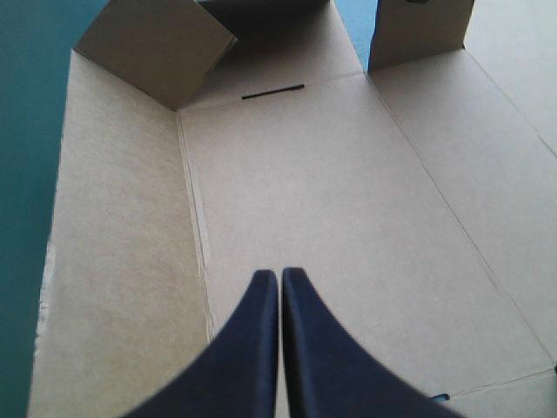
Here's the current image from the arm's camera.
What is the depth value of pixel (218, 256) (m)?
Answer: Looks like 0.289 m.
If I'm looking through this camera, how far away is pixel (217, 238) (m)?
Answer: It's 0.300 m away.
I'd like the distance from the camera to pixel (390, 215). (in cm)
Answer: Pixel (390, 215) sits about 30.2 cm away.
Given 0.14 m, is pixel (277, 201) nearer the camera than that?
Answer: no
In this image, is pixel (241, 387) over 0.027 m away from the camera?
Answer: yes
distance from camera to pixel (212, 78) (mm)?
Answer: The depth is 425 mm.
